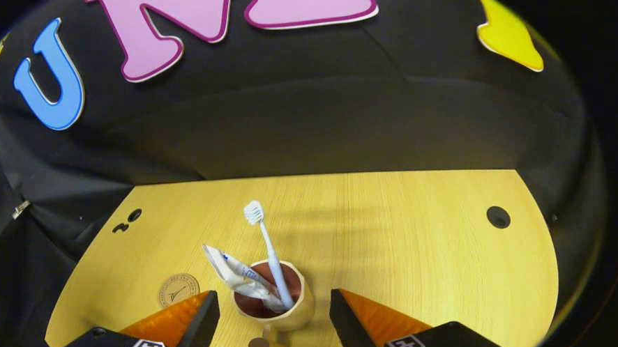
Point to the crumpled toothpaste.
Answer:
[240,275]

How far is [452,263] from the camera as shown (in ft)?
0.825

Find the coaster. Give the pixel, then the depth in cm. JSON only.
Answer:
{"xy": [177, 289], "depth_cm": 27.7}

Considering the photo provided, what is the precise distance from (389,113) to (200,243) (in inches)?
16.01

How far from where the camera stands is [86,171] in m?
0.411

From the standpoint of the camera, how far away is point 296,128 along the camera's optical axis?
13.46 inches

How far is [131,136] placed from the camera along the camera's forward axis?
0.334 m

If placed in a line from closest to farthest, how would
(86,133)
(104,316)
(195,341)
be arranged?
(195,341) → (104,316) → (86,133)

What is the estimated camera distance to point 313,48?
0.766ft

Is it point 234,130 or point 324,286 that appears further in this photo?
point 234,130

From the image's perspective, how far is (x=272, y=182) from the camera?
46.9 cm

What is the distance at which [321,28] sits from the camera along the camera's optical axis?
0.695ft

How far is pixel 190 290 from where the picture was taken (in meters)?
0.276

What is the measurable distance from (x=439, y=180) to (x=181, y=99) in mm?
477

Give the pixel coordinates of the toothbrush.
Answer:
(267, 252)

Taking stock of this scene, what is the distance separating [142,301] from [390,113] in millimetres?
547

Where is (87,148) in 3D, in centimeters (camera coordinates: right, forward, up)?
(-52.1, 33.9, 9.4)

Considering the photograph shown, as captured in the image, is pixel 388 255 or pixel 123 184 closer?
pixel 388 255

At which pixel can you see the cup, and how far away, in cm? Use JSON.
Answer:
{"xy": [291, 318], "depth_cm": 17.3}

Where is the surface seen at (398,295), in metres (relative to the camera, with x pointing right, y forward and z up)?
(0.125, 0.235, -0.171)

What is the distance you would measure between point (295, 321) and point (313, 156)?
29.6 centimetres
